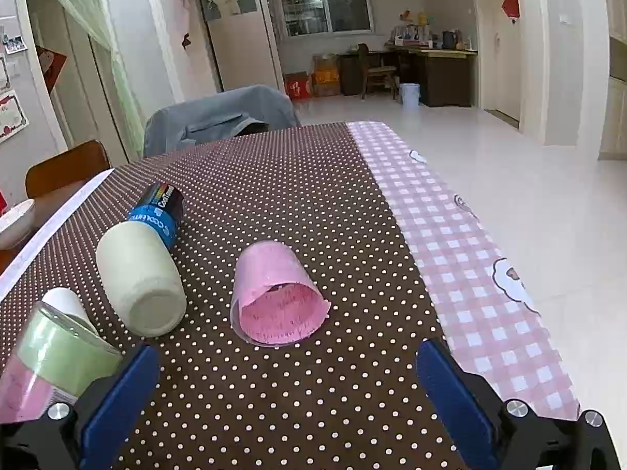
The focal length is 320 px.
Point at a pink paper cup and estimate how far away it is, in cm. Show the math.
Position in the image: (278, 306)
Opposite edges: (239, 257), (299, 339)
Apparent size = √((299 − 239)² + (339 − 257)²) = 102 px
Physical size ≈ 8.2 cm
Depth = focal length × physical size / apparent size = 320 × 8.2 / 102 = 25.7 cm
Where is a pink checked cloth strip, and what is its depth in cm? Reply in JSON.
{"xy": [496, 334], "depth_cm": 20.8}
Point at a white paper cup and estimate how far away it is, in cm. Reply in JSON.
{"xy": [62, 299], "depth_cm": 25.0}
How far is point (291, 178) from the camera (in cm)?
48.0
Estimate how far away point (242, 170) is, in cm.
54.5
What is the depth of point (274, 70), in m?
3.319
